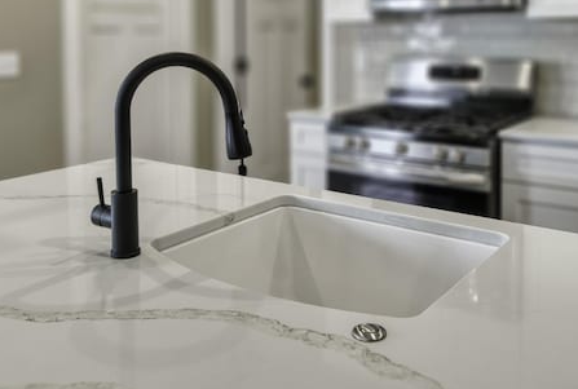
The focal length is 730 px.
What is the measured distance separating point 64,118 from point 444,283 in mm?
3032

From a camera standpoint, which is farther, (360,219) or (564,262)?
(360,219)

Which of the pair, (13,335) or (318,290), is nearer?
(13,335)

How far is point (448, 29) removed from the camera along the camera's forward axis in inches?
147

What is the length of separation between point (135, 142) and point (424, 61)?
1.84 m

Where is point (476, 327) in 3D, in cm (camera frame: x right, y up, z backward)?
(26, -18, -99)

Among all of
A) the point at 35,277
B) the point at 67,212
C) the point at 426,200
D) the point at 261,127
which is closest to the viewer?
the point at 35,277

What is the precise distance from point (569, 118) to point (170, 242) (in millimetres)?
2573

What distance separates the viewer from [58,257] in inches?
51.0

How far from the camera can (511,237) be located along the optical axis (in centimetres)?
140

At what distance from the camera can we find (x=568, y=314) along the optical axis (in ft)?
3.38

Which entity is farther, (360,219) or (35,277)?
(360,219)

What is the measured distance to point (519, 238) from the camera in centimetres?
140

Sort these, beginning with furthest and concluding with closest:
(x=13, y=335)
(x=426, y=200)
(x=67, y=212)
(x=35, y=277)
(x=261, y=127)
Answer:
(x=261, y=127) > (x=426, y=200) > (x=67, y=212) > (x=35, y=277) > (x=13, y=335)

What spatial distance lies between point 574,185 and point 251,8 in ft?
9.28

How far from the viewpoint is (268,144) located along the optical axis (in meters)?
5.32

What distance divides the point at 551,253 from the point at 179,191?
2.96 ft

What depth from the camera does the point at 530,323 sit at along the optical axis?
1002 mm

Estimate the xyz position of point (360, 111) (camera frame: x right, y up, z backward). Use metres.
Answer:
(0.36, 0.42, -3.63)

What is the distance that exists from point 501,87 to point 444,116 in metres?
0.36

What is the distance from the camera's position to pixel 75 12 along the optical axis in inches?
156

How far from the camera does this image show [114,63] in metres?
4.29

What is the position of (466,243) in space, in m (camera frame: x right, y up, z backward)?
(0.36, -0.10, -1.45)
